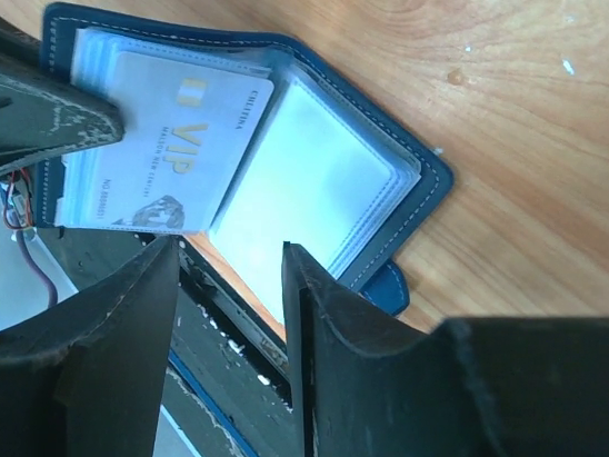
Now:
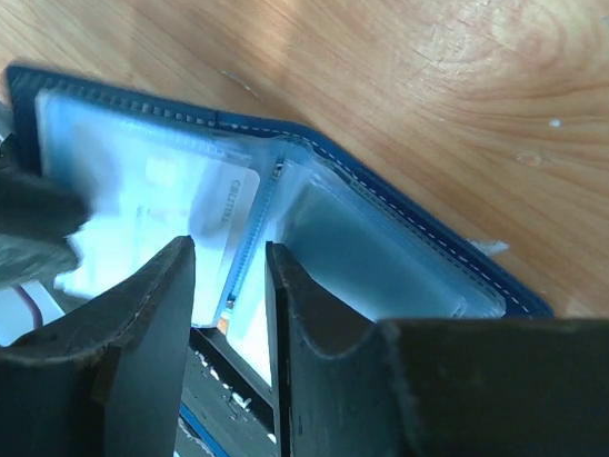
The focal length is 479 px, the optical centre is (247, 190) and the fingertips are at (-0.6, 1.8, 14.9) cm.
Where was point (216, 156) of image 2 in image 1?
[236, 70]
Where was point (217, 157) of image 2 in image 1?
[237, 71]
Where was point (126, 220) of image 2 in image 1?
[151, 142]
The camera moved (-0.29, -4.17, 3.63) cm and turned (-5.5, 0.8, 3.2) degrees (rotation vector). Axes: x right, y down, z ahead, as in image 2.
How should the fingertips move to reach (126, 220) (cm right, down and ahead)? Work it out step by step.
Same point in image 1: (151, 142)
Lens distortion: small
Corrected for the turn = (151, 142) rotated by (5.5, -0.8, -3.2) degrees = (139, 101)
Shift in y = 101 − 220 = -119 px
Pixels from centre = 101 − 190 = -89 px
Depth = (focal length × move down − pixels from centre × move ahead) ÷ shift = (479 × (-4.17) − (-89) × 3.63) ÷ (-119) = (-1997.43 − (-323.07)) ÷ (-119) = -1674.36 ÷ (-119) = 14.1 cm
Right of the camera = (x − centre x) × depth ÷ focal length = (126 − 247) × 14.1 ÷ 479 = -3.6 cm
Down from the camera = (y − centre y) × depth ÷ focal length = (220 − 190) × 14.1 ÷ 479 = 0.9 cm
From the fingertips = (right, down, depth) − fingertips = (-3.6, 0.9, 14.1) − (-0.6, 1.8, 14.9) = (-3.0, -0.9, -0.8) cm
Between the fingers? maybe
